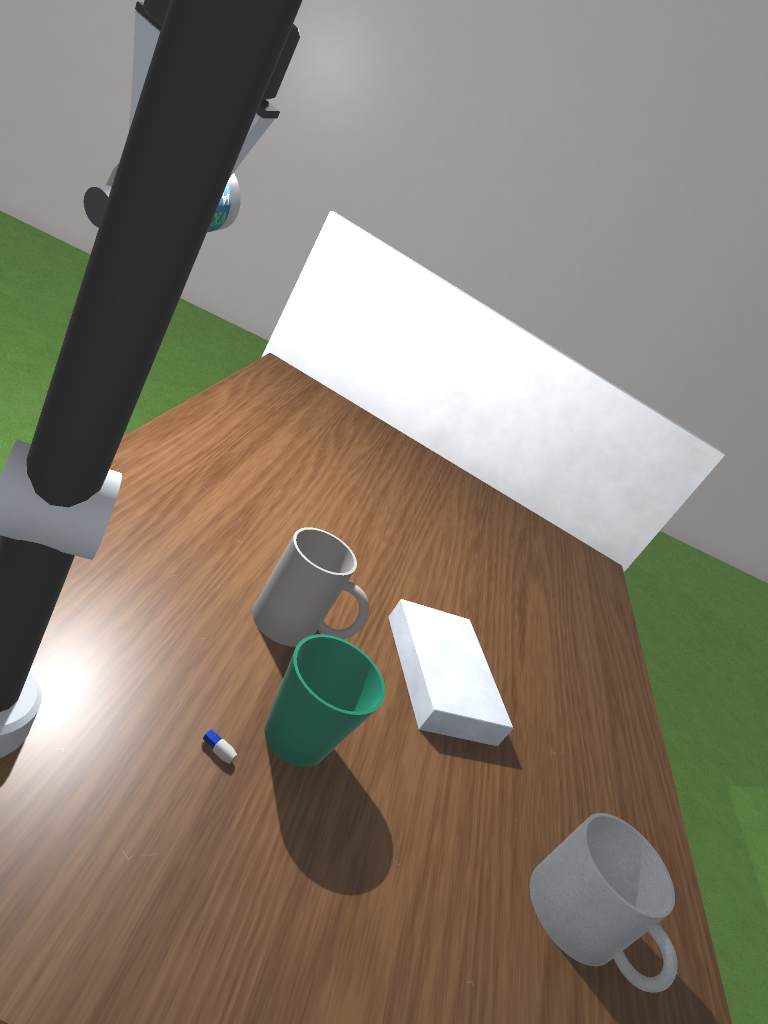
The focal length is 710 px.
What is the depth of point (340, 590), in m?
0.687
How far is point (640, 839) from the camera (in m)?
0.616
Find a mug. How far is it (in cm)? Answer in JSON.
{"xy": [596, 907], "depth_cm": 55.4}
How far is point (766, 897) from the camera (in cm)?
189.3
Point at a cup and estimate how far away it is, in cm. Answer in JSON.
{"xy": [312, 719], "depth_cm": 55.2}
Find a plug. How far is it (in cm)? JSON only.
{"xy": [220, 747], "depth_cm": 55.4}
